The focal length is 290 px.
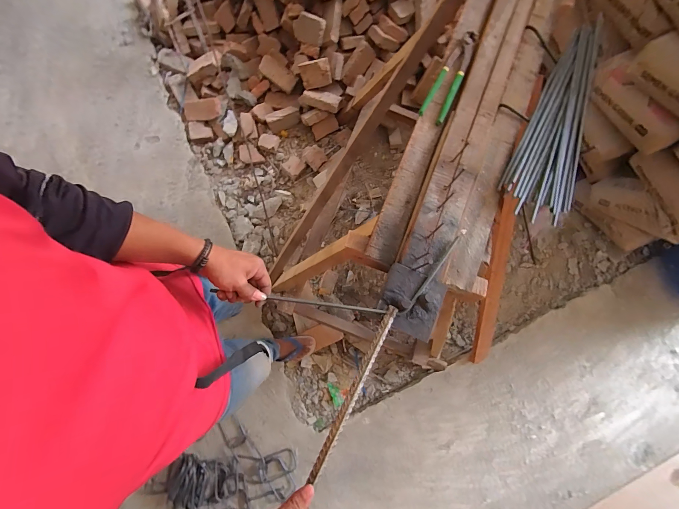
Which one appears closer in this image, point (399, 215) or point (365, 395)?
point (399, 215)

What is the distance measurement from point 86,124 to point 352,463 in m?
1.934

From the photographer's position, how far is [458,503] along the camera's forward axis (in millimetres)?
1123

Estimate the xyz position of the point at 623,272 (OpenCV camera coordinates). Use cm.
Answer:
(126.2, 8.1, 130.5)

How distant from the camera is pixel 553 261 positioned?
1367mm

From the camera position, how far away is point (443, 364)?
1.132m

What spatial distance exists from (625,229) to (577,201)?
22.1 centimetres

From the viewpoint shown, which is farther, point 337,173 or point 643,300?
point 643,300

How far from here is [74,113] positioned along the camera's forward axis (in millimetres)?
1431

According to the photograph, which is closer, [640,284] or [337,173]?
[337,173]

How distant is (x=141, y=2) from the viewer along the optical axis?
1.554 m

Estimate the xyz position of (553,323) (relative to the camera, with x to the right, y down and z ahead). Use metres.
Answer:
(0.933, 0.299, 1.283)

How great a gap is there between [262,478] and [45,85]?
210.9cm

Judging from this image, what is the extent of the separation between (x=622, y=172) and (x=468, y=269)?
121.5 centimetres

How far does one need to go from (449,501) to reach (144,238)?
1398mm

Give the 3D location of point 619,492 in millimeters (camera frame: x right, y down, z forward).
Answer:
(1061, 901, 1111)

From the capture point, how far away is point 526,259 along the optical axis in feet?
4.533

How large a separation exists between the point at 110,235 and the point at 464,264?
0.539 meters

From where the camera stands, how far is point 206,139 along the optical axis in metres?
1.442

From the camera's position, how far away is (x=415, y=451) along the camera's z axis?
3.812 feet

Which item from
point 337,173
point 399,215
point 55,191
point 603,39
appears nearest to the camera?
point 55,191

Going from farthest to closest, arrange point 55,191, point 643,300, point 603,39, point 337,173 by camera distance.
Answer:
1. point 643,300
2. point 603,39
3. point 337,173
4. point 55,191

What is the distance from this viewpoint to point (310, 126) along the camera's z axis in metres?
1.461
